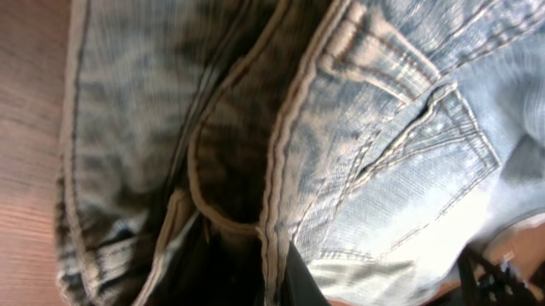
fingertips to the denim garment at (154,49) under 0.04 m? nope
